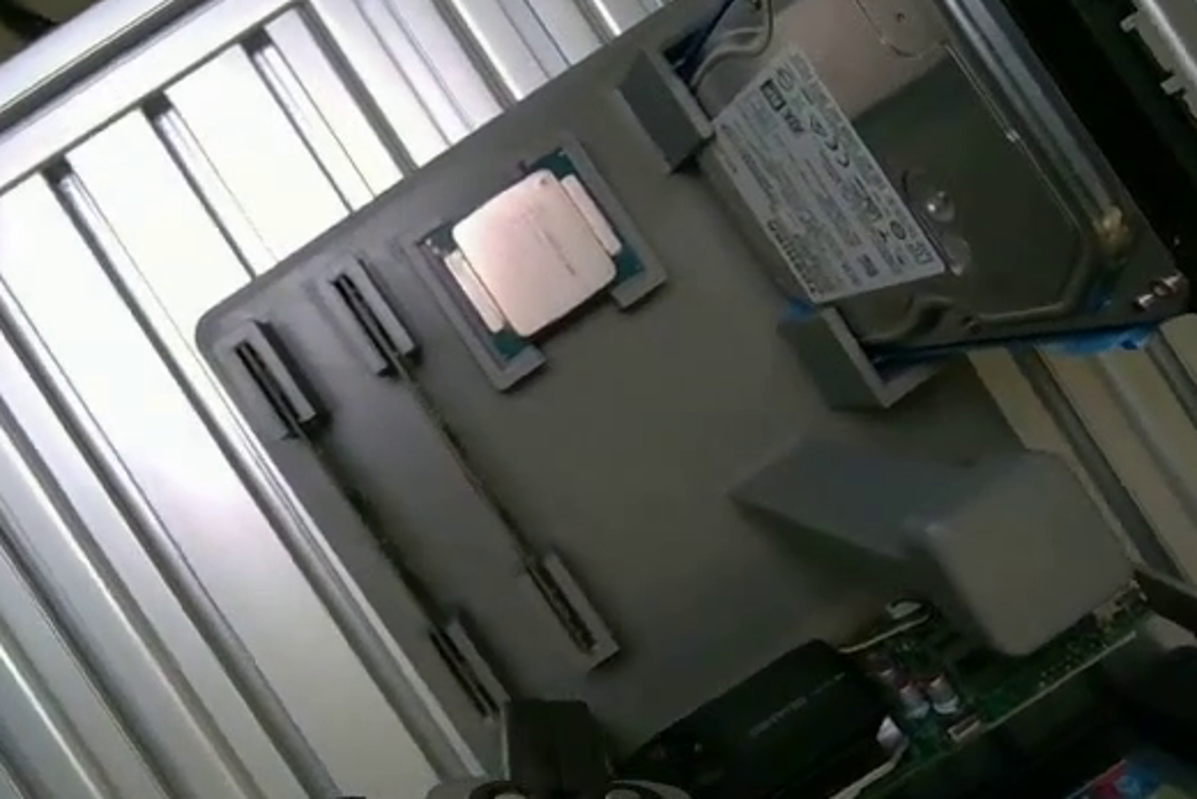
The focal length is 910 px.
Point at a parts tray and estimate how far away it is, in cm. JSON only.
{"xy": [661, 470], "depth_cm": 29.7}
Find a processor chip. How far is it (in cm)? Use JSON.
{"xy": [535, 263], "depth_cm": 28.4}
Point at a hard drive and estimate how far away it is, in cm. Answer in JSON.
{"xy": [915, 169], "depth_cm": 19.0}
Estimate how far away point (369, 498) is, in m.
0.296
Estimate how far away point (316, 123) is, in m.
0.306
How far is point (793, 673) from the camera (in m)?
0.260
